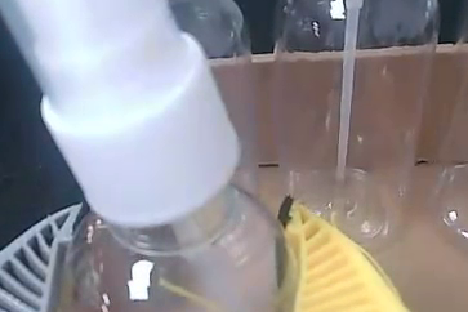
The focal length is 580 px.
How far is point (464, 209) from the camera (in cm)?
19.7
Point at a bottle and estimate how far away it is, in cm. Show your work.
Pixel: (356, 26)
Edges: (277, 34), (436, 42)
Size in the image = sqrt((436 - 277)^2 + (42 - 34)^2) = 159 px
True size ≈ 3.9 cm
Distance = focal length * true size / size in the image = 580 * 3.9 / 159 = 14.2 cm
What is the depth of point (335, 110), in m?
0.160
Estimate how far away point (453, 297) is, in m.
0.196
